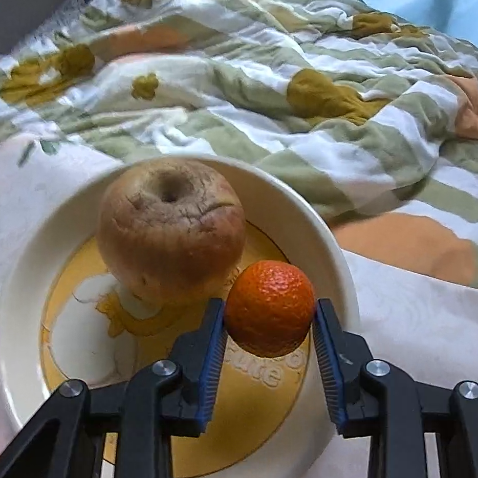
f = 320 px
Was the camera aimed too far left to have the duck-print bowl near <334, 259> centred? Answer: Yes
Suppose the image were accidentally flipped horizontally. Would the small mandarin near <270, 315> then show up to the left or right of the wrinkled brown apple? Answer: Left
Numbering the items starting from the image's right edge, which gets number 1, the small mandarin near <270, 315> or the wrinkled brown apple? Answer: The small mandarin
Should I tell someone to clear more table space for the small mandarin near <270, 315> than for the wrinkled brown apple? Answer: No
